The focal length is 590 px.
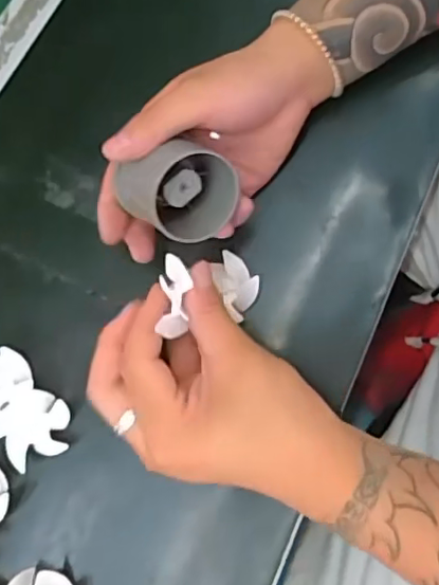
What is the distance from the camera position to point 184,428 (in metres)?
0.305

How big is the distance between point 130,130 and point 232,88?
60 millimetres

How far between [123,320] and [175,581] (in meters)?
0.167

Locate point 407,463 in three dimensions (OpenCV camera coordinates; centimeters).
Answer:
(10.2, 8.8, 33.4)

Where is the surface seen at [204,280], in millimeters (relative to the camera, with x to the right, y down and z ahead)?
(-7, -8, 324)

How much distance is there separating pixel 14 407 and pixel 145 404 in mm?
120

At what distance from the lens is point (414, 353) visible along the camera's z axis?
66.4 cm

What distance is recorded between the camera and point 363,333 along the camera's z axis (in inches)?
15.03

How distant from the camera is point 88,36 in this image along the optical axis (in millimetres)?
433

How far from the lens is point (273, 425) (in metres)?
0.314

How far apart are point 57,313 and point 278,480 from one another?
17.9 cm

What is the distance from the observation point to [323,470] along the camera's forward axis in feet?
1.035

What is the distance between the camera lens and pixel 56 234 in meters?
0.413

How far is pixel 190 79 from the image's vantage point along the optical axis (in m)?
0.320

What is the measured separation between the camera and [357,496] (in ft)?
1.036

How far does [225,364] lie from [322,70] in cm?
18.3

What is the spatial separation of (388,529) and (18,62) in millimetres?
379

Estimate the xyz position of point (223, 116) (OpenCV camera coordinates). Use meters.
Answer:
(0.002, -0.099, 0.325)
